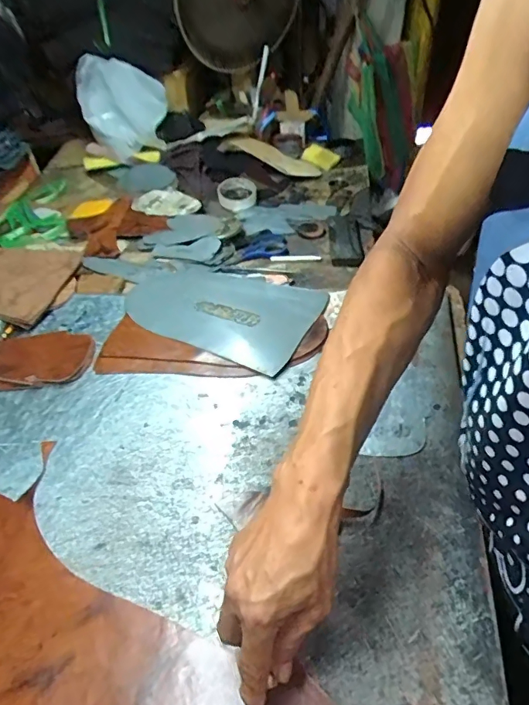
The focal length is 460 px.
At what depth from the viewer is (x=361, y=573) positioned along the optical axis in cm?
40.2

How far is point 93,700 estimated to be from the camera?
356 mm

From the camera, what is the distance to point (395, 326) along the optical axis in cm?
37.0

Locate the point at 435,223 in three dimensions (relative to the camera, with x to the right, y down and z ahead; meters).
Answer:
(0.129, -0.097, 0.345)

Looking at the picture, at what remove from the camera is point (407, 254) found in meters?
0.368

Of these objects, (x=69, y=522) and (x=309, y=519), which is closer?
(x=309, y=519)

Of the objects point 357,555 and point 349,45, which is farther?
point 349,45

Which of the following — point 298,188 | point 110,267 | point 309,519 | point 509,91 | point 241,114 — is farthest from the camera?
point 241,114

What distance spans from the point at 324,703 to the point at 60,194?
3.754 ft

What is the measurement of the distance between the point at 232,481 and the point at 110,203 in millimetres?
793

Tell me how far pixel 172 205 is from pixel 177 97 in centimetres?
42.8

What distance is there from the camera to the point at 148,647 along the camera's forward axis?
0.379m

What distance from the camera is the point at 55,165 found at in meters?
1.234

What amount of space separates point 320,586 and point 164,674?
161mm

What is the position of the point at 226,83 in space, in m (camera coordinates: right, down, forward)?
(-0.110, -0.771, 1.318)

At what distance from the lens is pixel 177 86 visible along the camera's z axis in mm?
1199

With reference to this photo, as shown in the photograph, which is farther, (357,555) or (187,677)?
(357,555)

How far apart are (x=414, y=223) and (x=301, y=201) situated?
692mm

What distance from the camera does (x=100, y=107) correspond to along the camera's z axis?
110.5 centimetres

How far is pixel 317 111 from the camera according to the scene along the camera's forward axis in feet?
3.894

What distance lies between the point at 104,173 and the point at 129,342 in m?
0.702

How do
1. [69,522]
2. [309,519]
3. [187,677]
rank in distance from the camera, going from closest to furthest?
[309,519], [187,677], [69,522]

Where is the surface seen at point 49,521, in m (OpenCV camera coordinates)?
(-0.218, 0.172, 0.469)
